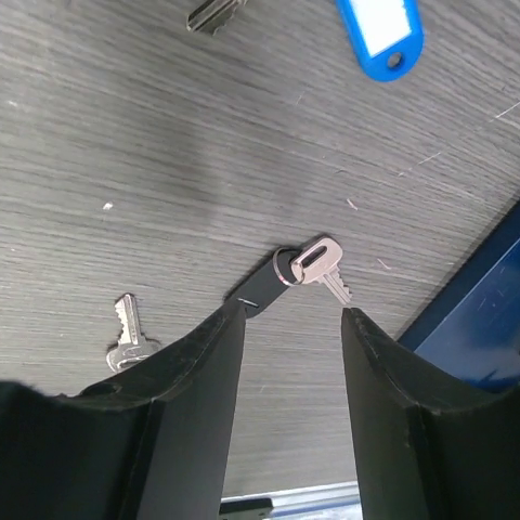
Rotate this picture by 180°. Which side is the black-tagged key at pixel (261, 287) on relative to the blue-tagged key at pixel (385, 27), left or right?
right
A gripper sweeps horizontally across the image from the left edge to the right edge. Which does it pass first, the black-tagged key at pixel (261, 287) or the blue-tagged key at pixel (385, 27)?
the black-tagged key
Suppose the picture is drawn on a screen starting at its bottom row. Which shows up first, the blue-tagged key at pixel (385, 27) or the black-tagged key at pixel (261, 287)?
the black-tagged key
